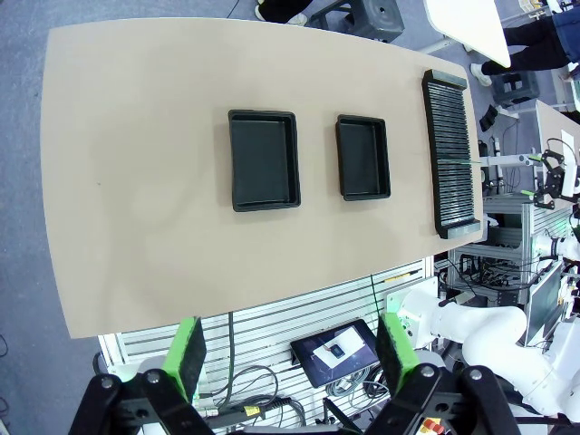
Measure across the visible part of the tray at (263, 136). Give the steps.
Actual size ≈ 12.8 cm
Edges: (232, 161), (296, 158)
Size in the image = √((296 - 232)² + (161 - 158)²) = 64 px
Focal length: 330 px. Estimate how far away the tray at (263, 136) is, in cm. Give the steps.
Distance = focal length × actual size / size in the image = 330 × 12.8 / 64 = 66.0 cm
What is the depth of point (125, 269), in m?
0.533
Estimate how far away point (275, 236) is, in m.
0.660
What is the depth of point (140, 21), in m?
0.502
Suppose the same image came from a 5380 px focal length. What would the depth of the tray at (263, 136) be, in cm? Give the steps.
Distance = focal length × actual size / size in the image = 5380 × 12.8 / 64 = 1076.0 cm
